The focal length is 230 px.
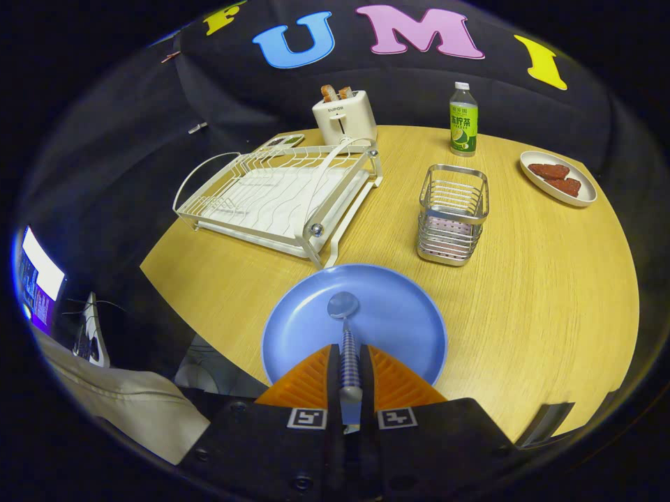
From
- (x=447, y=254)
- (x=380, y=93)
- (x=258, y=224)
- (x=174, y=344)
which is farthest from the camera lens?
(x=174, y=344)

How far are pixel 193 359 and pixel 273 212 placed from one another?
1.512 meters

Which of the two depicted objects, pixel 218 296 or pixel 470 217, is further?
pixel 218 296

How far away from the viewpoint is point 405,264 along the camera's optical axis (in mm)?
280

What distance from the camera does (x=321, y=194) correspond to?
0.413 meters

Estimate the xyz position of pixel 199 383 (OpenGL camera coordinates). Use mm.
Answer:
(-930, -987, -1066)

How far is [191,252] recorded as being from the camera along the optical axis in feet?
1.502

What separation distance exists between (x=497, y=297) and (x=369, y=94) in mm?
761

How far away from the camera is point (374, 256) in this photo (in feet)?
0.998

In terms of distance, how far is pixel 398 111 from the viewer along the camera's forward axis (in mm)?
600

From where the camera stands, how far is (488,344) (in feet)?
0.593

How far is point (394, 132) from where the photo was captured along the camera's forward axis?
1.846 feet

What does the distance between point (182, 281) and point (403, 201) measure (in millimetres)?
471

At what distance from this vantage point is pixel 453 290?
0.776ft

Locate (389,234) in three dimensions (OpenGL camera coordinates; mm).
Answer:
(77, 28, -322)

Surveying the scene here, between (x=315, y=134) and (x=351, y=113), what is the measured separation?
0.989 ft

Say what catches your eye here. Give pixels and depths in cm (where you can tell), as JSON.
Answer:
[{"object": "round blue plate", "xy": [389, 320], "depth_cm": 23.2}, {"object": "white wire dish rack", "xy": [280, 195]}, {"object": "steel wire basket", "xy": [453, 214]}, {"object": "metal spoon", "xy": [346, 328]}, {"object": "wooden table", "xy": [548, 307]}]

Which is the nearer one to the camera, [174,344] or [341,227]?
[341,227]
